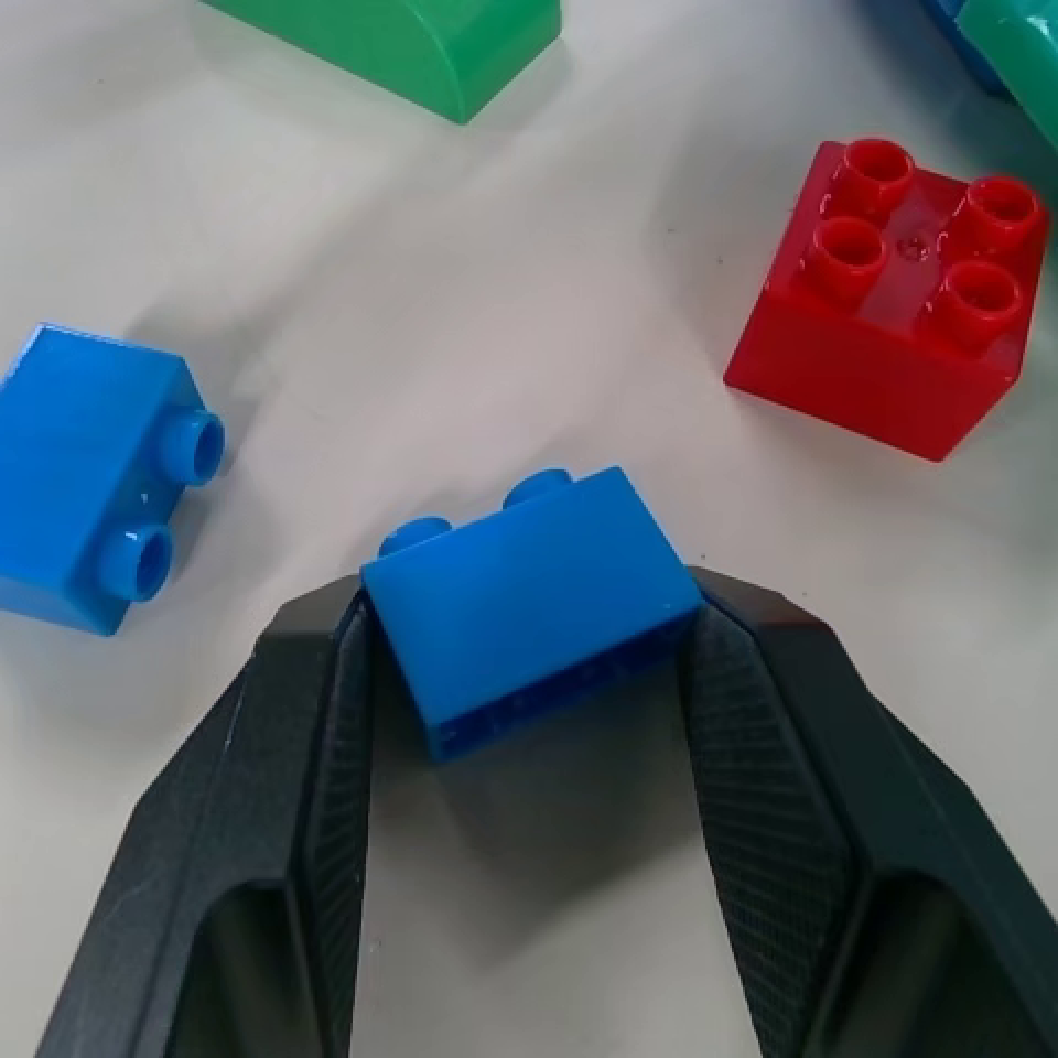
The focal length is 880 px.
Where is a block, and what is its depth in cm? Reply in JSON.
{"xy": [893, 314], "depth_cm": 10.4}
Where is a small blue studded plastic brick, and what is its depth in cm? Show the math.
Position in the image: (45, 516)
Edge pixels: (3, 607), (162, 353)
Apparent span = sqrt((162 - 3)^2 + (607 - 353)^2) = 300 px
True span ≈ 3.4 cm
Depth = focal length * true span / apparent span = 880 * 3.4 / 300 = 10.0 cm
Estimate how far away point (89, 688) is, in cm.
10.3
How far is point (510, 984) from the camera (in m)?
0.088
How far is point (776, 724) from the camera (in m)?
0.067
